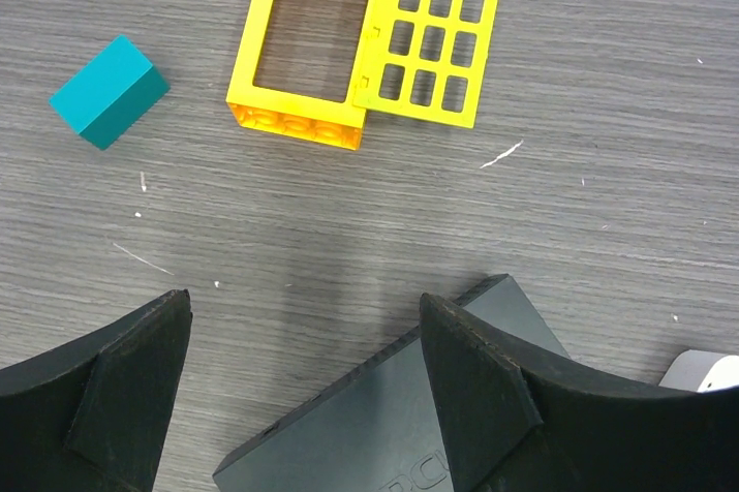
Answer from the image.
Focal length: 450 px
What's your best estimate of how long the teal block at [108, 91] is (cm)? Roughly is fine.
5 cm.
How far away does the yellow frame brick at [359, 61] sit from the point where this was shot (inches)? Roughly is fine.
8 in.
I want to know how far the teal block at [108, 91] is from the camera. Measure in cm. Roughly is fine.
21 cm.
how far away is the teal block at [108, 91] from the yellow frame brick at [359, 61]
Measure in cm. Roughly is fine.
12 cm.
